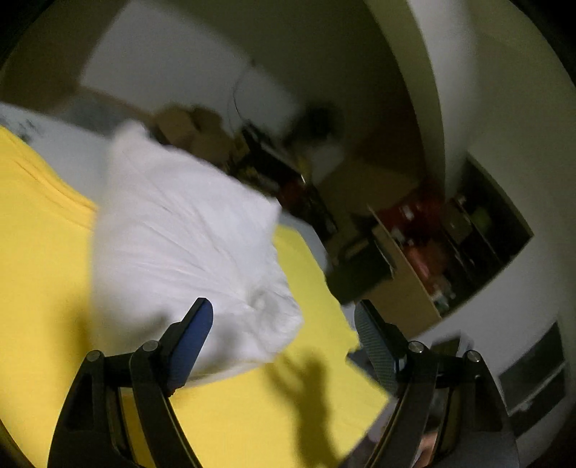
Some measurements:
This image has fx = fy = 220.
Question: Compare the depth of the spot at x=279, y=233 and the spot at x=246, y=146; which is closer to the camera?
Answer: the spot at x=279, y=233

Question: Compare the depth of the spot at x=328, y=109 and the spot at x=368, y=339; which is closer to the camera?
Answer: the spot at x=368, y=339

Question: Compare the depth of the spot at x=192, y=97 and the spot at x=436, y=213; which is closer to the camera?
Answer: the spot at x=192, y=97

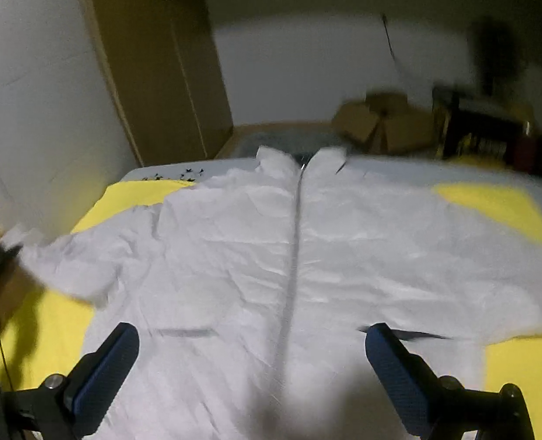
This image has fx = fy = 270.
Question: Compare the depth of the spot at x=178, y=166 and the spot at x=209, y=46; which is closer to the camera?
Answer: the spot at x=178, y=166

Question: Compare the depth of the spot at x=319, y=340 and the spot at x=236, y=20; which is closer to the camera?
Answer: the spot at x=319, y=340

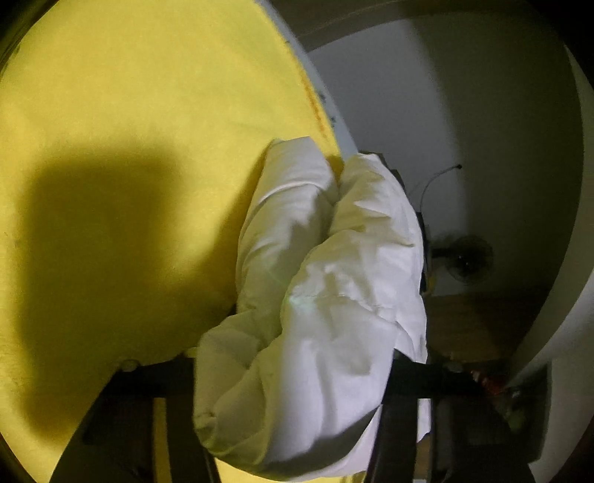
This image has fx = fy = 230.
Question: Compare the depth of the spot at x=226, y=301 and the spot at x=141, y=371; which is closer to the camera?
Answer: the spot at x=141, y=371

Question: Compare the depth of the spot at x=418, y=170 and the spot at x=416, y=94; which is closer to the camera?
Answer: the spot at x=416, y=94

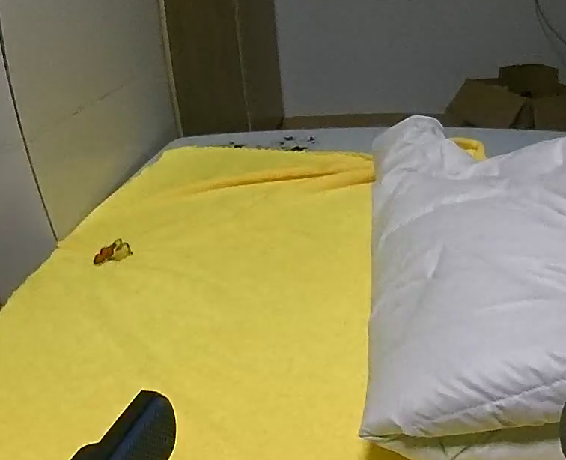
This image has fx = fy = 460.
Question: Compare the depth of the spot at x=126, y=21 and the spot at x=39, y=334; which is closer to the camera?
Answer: the spot at x=39, y=334

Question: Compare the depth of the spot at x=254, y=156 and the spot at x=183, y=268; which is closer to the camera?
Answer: the spot at x=183, y=268

